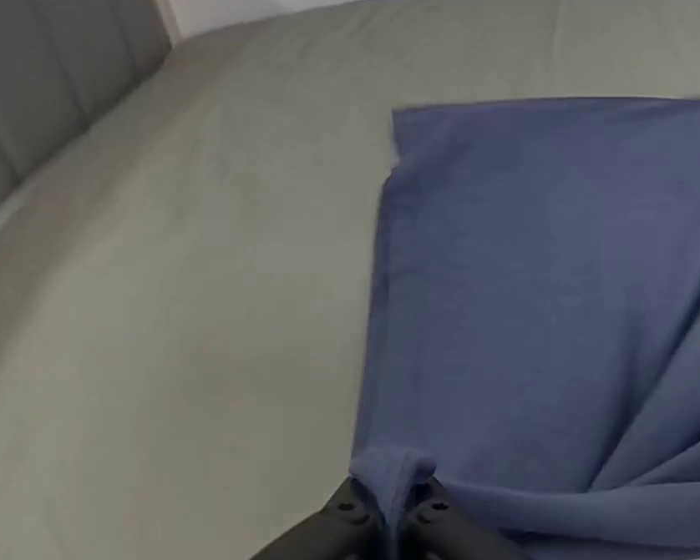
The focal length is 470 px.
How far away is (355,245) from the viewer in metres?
0.298

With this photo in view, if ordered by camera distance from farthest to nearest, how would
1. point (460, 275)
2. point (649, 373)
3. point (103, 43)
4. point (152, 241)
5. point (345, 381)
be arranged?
point (103, 43) > point (152, 241) > point (460, 275) > point (345, 381) > point (649, 373)

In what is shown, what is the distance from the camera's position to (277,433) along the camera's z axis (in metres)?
0.219

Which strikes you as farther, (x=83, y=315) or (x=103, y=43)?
(x=103, y=43)

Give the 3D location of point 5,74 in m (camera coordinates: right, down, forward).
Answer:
(-0.442, -0.255, 0.466)

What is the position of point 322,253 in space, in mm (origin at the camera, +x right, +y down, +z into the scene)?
(-18, -17, 301)

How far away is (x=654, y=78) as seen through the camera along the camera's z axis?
1.262 ft

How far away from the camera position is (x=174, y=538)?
0.621 feet

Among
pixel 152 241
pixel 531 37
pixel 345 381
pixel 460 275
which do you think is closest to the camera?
pixel 345 381

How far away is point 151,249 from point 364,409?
0.722 feet

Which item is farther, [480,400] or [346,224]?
[346,224]

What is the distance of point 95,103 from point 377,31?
1.429ft

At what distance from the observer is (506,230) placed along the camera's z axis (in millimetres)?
274

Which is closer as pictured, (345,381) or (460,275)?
(345,381)

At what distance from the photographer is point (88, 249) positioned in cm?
36.7

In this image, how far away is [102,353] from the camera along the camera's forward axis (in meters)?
0.279

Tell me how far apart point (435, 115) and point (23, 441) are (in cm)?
39.2

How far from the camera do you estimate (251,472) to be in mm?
207

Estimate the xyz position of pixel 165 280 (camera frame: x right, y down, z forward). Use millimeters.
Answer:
(-128, 1, 315)

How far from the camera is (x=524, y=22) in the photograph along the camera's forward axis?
1.753 feet

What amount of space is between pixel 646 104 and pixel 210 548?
1.446ft

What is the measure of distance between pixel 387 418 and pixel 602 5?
684mm

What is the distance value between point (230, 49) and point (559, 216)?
0.621 m
